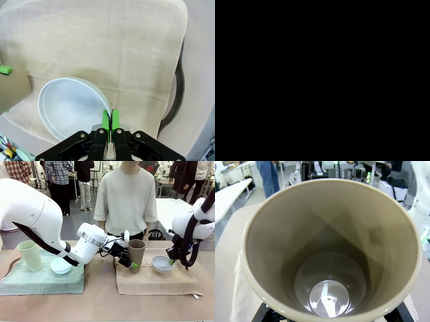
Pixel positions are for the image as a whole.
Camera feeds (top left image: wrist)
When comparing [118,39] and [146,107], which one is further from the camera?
[146,107]

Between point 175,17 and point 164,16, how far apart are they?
1.8 cm

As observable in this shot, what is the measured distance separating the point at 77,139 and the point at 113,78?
0.118 meters

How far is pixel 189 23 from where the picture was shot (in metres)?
0.152

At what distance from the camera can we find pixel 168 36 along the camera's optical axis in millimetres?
159

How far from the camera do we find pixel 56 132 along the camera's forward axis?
179 millimetres

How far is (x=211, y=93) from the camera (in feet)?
0.579

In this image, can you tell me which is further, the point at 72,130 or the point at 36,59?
the point at 36,59

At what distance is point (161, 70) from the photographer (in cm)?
17.8

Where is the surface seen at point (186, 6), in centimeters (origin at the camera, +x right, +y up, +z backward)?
(13.2, 12.8, -14.4)

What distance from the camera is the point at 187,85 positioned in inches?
7.16

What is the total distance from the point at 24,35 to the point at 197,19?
1.080 feet

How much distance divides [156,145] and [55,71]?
19.5 centimetres

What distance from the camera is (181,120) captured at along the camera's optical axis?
7.89 inches

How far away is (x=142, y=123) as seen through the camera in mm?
210

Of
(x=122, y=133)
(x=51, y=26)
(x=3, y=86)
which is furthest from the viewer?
(x=51, y=26)

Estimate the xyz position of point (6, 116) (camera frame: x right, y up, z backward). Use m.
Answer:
(-0.321, -0.107, -0.279)

